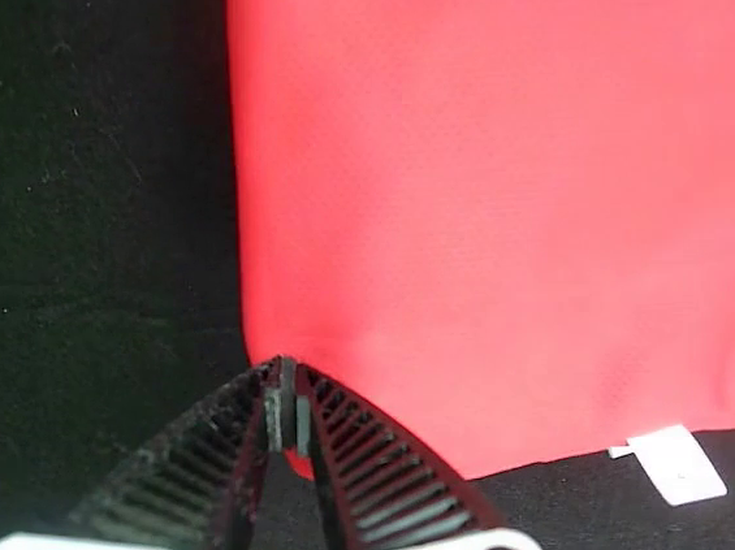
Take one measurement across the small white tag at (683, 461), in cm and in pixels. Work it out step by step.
Physical size ≈ 2.1 cm
Edge pixels: (653, 482), (701, 450)
Size in pixels = √((701 − 653)² + (482 − 450)²) = 58 px
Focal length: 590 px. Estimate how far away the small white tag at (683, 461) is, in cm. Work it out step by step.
Distance = focal length × physical size / size in pixels = 590 × 2.1 / 58 = 21.4 cm
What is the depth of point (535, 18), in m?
0.159
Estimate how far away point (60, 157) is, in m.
0.187
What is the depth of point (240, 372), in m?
0.208
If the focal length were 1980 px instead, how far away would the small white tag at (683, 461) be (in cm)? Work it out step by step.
Distance = focal length × physical size / size in pixels = 1980 × 2.1 / 58 = 71.7 cm
